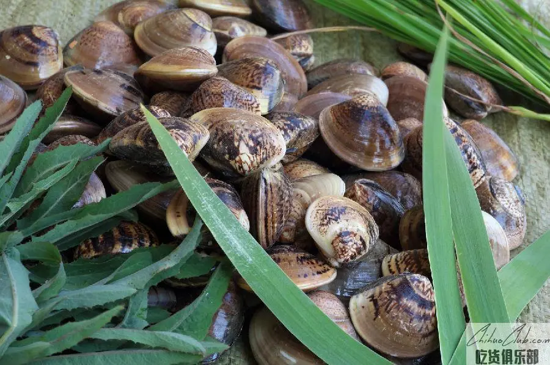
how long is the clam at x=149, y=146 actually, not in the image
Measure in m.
0.045
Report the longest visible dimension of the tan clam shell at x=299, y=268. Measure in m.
0.043
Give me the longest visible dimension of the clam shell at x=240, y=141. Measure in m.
0.047
